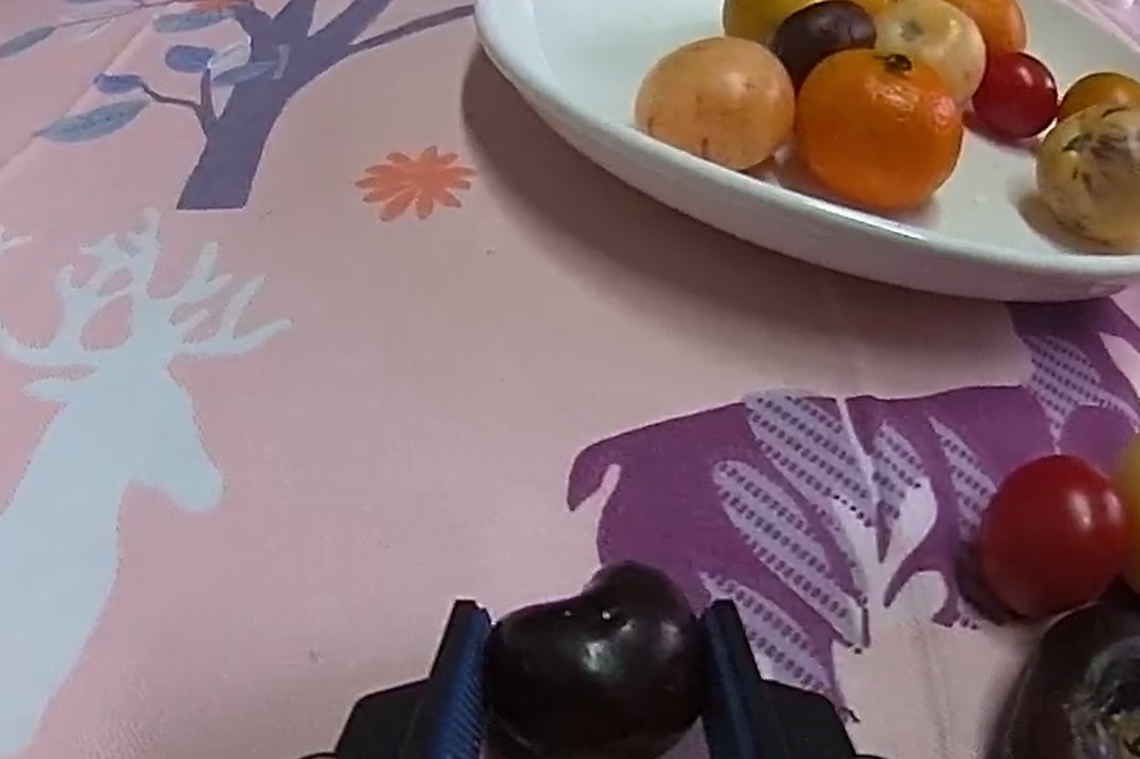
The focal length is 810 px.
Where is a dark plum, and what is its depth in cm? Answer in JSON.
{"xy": [593, 684], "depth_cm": 10.7}
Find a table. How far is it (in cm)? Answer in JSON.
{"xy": [365, 379], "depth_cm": 17.2}
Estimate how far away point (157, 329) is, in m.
0.179
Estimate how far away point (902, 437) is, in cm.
16.6
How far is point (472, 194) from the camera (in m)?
0.212
